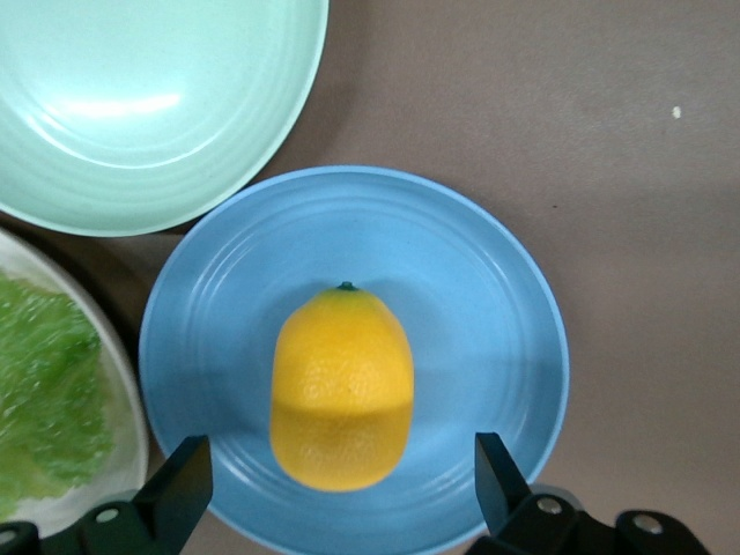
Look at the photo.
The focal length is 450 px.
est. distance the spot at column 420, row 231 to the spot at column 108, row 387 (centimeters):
18
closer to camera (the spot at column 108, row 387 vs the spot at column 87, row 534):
spot at column 87, row 534
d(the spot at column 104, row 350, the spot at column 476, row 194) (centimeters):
20
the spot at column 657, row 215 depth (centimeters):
21
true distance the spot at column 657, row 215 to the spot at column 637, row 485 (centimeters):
15
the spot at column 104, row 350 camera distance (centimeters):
22
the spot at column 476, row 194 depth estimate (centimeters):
21
